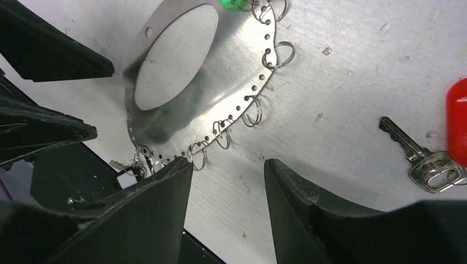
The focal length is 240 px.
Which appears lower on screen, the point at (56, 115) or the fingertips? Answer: the fingertips
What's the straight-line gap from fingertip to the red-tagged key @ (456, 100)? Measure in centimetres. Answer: 13.0
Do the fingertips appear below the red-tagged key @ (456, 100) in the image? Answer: yes
